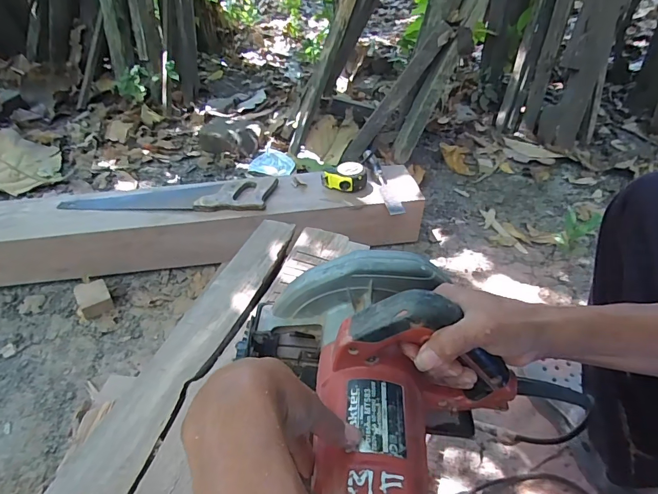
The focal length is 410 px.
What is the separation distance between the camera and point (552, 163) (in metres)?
1.304

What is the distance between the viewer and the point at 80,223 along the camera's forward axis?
3.097 feet

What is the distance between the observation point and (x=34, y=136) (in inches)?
62.80

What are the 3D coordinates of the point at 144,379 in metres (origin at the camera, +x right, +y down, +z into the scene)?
(-0.195, 0.140, 0.432)

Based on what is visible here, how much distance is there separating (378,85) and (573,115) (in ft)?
2.545

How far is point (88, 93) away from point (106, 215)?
125.8cm

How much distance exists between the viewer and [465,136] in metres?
1.480

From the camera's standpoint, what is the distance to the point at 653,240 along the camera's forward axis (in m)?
0.436

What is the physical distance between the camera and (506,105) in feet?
4.758

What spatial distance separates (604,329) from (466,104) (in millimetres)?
1461

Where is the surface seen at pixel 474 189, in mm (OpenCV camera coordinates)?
(449, -176, 1260)

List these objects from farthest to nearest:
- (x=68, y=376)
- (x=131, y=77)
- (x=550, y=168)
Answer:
(x=131, y=77) → (x=550, y=168) → (x=68, y=376)

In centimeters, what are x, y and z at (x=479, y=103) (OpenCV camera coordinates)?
(59.0, -56.4, 160.6)

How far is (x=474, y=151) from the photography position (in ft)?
4.596

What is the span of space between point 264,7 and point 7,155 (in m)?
1.771

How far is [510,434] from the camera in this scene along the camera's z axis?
49.5 cm

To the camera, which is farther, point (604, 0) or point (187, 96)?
point (187, 96)

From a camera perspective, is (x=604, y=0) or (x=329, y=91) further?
(x=329, y=91)

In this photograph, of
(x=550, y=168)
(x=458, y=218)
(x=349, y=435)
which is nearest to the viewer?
(x=349, y=435)

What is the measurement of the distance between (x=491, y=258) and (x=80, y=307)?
97.1 cm

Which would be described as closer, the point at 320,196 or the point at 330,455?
the point at 330,455

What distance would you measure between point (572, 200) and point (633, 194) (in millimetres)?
836

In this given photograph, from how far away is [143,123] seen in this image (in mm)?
1596
